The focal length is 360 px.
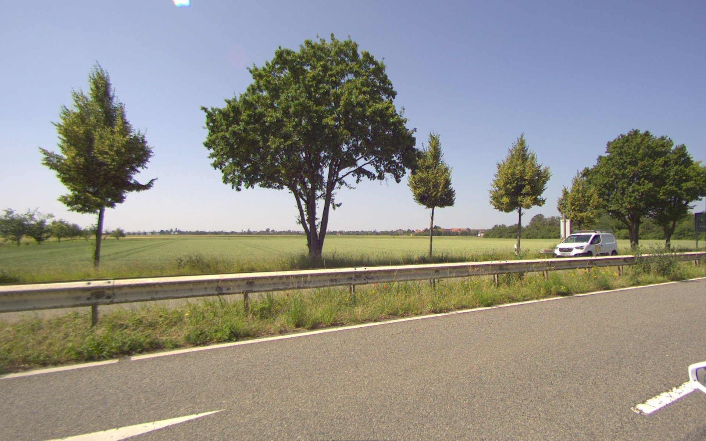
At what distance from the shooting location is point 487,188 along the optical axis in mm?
33686

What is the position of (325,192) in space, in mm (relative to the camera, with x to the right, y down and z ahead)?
(-1691, -1715, 20634)

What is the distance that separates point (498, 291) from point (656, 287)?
4.95 metres

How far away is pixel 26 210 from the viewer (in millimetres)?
71543

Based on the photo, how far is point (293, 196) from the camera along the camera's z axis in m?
20.5

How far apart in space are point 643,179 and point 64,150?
49270 mm

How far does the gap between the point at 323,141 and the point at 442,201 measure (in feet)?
48.4

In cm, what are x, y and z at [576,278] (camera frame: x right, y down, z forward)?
(551, 133, 904)

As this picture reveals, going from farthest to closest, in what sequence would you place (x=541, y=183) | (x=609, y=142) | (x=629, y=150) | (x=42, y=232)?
1. (x=42, y=232)
2. (x=609, y=142)
3. (x=629, y=150)
4. (x=541, y=183)

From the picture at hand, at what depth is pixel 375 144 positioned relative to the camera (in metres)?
20.9

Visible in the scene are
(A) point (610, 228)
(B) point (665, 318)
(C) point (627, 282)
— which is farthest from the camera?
(A) point (610, 228)

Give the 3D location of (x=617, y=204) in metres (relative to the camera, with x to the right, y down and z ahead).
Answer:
(28.14, -1.87, 38.83)

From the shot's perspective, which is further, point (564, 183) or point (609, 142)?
point (609, 142)

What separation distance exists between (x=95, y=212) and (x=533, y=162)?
3306 cm

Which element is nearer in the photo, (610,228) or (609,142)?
(610,228)

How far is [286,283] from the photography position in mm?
6007

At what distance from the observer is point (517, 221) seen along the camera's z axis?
32990 millimetres

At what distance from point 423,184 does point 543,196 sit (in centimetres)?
1223

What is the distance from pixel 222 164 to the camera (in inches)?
721

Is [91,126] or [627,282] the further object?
[91,126]

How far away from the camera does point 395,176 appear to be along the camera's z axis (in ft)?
71.8

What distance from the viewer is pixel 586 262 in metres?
10.6

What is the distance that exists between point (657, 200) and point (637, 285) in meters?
42.1
